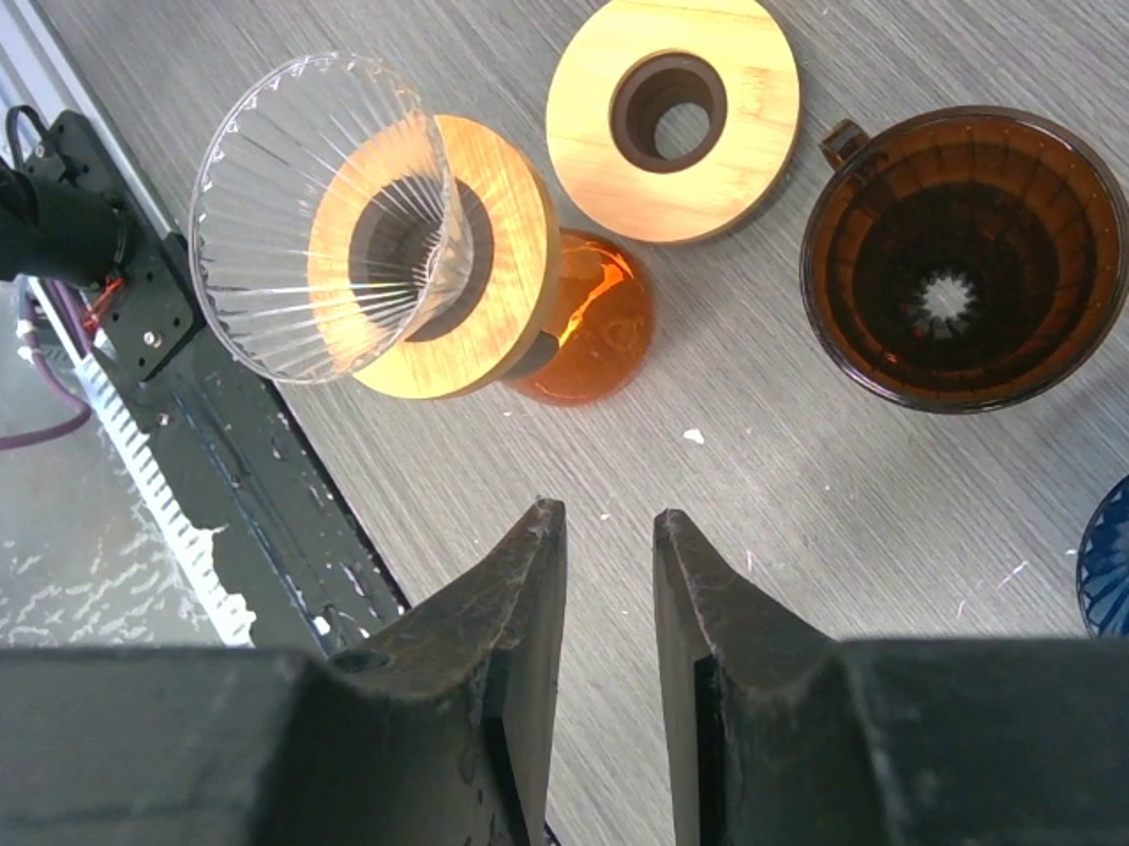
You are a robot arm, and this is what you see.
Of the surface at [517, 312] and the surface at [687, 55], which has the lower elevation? The surface at [687, 55] is lower.
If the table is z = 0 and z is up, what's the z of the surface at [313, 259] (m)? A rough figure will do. Its height is 0.16 m.
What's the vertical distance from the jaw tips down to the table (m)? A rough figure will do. The drop is 0.23 m.
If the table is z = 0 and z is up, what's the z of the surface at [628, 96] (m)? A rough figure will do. It's 0.03 m up.
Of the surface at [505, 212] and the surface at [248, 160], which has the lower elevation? The surface at [505, 212] is lower.
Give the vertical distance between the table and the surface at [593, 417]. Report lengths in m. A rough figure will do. It's 0.00 m up.
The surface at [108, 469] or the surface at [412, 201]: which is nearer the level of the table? The surface at [108, 469] is lower.
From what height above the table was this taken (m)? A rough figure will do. The camera is at 0.37 m.
